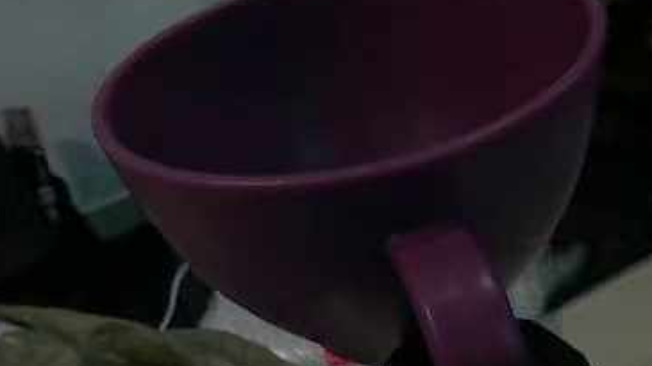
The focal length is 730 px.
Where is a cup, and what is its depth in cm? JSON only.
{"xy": [356, 129], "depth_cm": 18.1}
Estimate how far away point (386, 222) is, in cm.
9.5
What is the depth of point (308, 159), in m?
0.180
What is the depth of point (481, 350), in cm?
8.7
